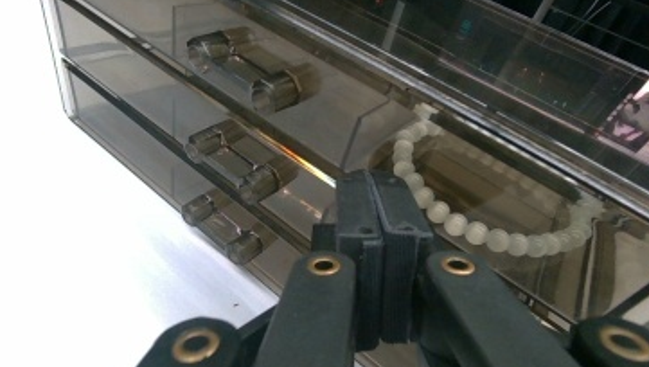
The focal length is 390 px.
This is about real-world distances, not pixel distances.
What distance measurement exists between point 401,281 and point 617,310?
4.7cm

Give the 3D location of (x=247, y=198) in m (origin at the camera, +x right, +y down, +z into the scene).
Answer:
(-0.025, 0.005, 0.130)

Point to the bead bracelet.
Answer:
[457, 225]

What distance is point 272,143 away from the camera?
0.124 metres

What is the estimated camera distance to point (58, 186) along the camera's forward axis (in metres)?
0.171

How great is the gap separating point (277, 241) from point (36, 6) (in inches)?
10.87

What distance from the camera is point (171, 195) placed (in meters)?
0.174

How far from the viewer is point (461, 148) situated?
0.089 metres

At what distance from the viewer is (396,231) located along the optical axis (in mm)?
74

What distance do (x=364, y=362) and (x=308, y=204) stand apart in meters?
0.063

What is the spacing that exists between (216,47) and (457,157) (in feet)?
0.240

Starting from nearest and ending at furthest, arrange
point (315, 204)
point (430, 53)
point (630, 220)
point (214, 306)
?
point (630, 220) < point (315, 204) < point (214, 306) < point (430, 53)

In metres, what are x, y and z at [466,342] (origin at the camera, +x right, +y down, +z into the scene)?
(0.020, 0.023, 0.055)

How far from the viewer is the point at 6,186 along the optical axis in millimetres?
165

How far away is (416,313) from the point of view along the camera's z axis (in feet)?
0.245

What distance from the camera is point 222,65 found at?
4.49 inches

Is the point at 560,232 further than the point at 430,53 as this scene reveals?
No

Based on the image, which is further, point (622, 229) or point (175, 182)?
point (175, 182)
